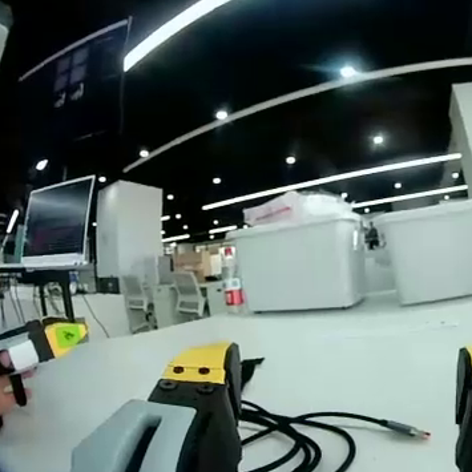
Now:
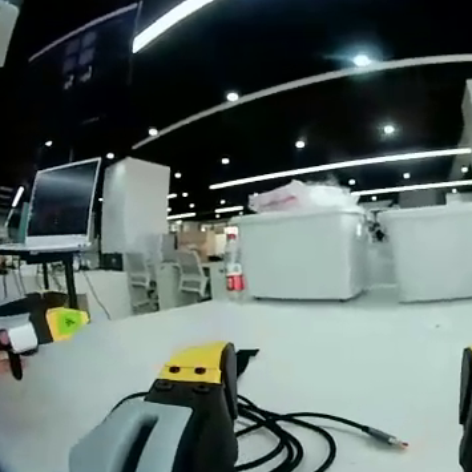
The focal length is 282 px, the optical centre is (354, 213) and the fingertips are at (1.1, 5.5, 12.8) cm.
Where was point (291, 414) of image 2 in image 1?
[305, 415]
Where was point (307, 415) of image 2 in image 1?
[322, 415]
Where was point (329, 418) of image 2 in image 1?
[344, 415]
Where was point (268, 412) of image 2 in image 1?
[279, 416]
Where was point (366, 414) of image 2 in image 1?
[382, 409]
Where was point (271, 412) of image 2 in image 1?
[283, 416]
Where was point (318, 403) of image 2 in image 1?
[332, 402]
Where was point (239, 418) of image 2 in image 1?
[249, 423]
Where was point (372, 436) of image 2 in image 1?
[392, 429]
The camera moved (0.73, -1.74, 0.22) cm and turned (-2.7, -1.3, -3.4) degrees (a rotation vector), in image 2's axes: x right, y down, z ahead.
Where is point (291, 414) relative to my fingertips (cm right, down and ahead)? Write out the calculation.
Match in image 1: (305, 415)
Lens distortion: too large to triangulate
Depth by eye: about 19.1 cm
Right of the camera: about -5.3 cm
Down from the camera: about 17.1 cm
Offset = (right, down, depth) - fingertips = (-5.3, 17.1, 19.1) - (1.1, 5.5, 12.8) = (-6.4, 11.6, 6.3) cm
Would closing now pinch that exact spot? no
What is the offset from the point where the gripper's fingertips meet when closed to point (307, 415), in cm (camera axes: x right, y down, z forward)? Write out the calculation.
Match in image 1: (322, 415)
Lens distortion: too large to triangulate
Depth by eye: about 19.0 cm
Right of the camera: about -3.9 cm
Down from the camera: about 17.0 cm
Offset = (right, down, depth) - fingertips = (-3.9, 17.0, 19.0) - (1.1, 5.5, 12.8) = (-5.0, 11.5, 6.2) cm
Would closing now pinch that exact spot? no
